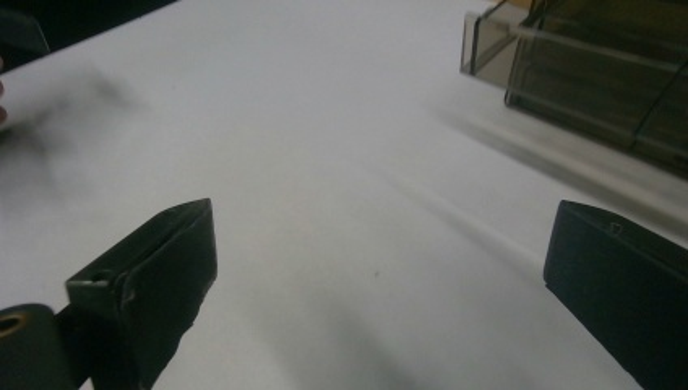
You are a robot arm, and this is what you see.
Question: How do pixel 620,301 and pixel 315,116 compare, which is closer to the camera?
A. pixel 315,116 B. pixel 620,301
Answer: B. pixel 620,301

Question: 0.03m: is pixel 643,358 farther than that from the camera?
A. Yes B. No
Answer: A. Yes

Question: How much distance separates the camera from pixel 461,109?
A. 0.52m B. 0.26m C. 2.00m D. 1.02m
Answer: B. 0.26m

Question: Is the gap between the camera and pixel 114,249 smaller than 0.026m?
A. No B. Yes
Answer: A. No

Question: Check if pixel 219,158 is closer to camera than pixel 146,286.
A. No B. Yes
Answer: A. No

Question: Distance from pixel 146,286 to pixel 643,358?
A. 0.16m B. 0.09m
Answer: B. 0.09m

